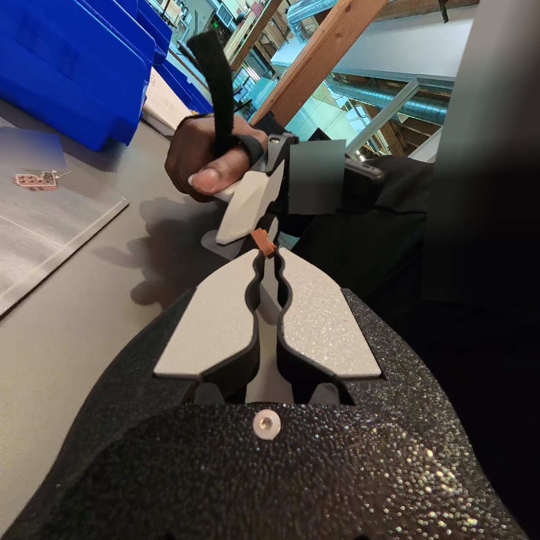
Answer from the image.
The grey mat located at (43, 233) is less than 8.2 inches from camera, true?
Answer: yes
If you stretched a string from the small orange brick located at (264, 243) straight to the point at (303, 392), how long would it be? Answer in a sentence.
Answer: A string stretched from the small orange brick located at (264, 243) to the point at (303, 392) would measure 6.3 inches.
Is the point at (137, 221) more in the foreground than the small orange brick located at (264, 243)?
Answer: no
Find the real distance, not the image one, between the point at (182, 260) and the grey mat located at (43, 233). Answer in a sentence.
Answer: The point at (182, 260) and the grey mat located at (43, 233) sit about 4.0 inches from each other.
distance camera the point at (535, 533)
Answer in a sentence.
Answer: Relative to the camera, the point at (535, 533) sits at a depth of 5.5 inches.
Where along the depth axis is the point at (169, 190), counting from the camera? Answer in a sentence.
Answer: The point at (169, 190) lies at roughly 11.7 inches from the camera.
